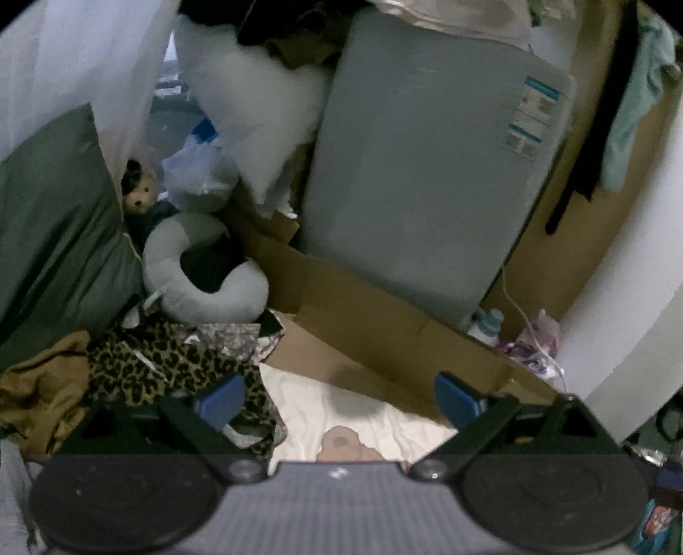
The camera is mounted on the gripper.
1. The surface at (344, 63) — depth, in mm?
495
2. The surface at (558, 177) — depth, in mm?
593
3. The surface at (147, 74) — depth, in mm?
414
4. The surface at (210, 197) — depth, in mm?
610
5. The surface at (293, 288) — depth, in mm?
741
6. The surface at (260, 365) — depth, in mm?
648
